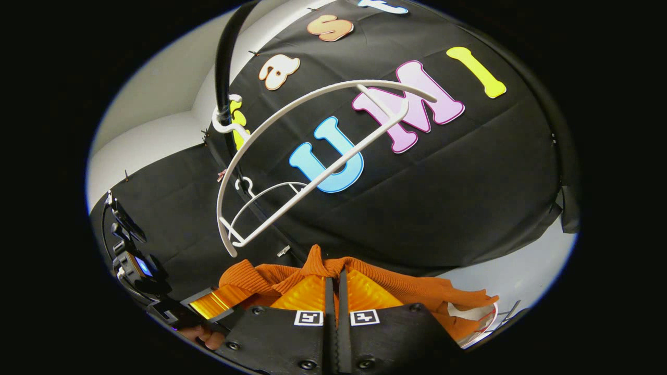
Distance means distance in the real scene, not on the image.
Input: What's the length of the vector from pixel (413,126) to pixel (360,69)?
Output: about 13.6 in
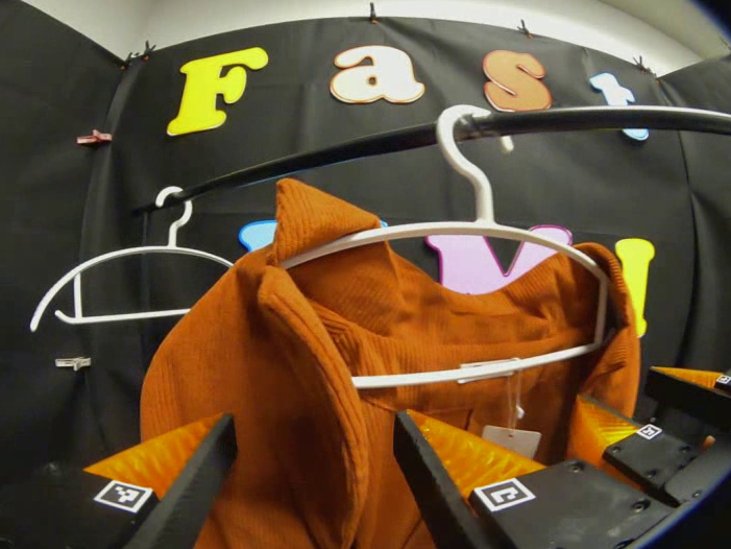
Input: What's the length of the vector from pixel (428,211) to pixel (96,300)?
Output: about 35.9 in
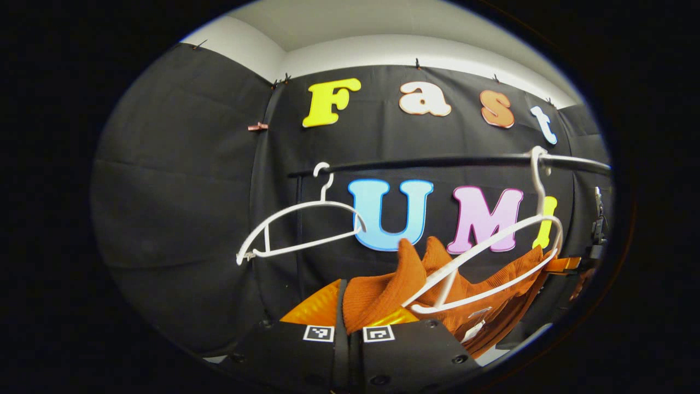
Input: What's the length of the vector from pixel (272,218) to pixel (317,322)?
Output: about 9.2 in
